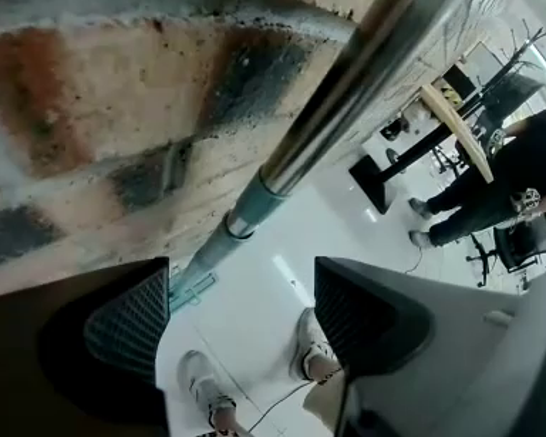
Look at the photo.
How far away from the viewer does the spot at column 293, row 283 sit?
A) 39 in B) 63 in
A
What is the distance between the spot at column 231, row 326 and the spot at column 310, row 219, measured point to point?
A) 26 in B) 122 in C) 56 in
A
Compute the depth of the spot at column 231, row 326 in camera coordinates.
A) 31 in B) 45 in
A
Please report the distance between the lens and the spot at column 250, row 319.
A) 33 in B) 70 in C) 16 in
A
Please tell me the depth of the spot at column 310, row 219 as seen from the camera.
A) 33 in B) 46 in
B
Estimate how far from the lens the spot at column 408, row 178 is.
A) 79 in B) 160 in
A
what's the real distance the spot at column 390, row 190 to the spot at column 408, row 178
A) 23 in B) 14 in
A
